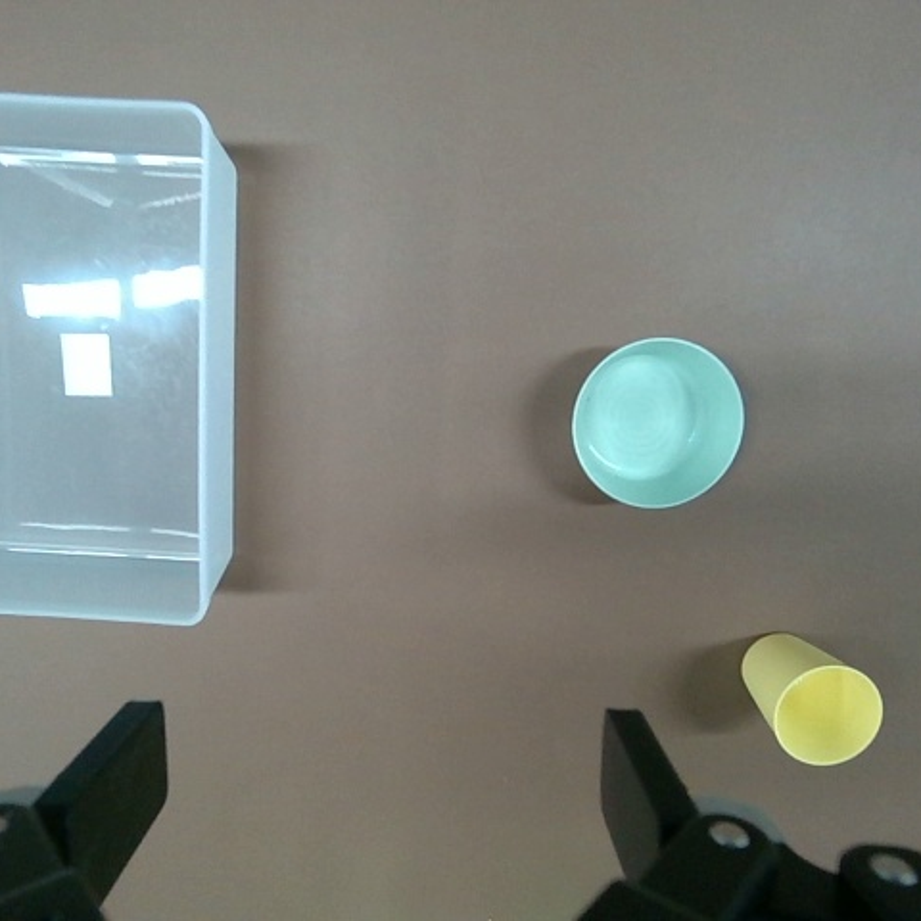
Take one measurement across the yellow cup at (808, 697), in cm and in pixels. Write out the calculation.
Actual size ≈ 7.3 cm
Opposite edges: (781, 745), (832, 657)
Size in the image = √((832 - 781)² + (745 - 657)²) = 102 px
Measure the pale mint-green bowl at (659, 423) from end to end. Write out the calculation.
Actual size ≈ 12.3 cm
Opposite edges: (596, 484), (719, 361)
Size in the image = √((719 - 596)² + (484 - 361)²) = 174 px
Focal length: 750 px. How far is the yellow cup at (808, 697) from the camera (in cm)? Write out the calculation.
Depth = focal length · actual size / size in the image = 750 · 7.3 / 102 = 53.7 cm
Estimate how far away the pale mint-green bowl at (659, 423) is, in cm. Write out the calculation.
Depth = focal length · actual size / size in the image = 750 · 12.3 / 174 = 53.0 cm
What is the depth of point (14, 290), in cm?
54.5
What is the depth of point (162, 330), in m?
0.550
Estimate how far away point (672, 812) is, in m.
0.115
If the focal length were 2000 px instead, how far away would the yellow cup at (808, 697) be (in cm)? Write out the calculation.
Depth = focal length · actual size / size in the image = 2000 · 7.3 / 102 = 143.1 cm
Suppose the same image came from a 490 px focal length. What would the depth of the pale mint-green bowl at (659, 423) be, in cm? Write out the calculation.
Depth = focal length · actual size / size in the image = 490 · 12.3 / 174 = 34.6 cm
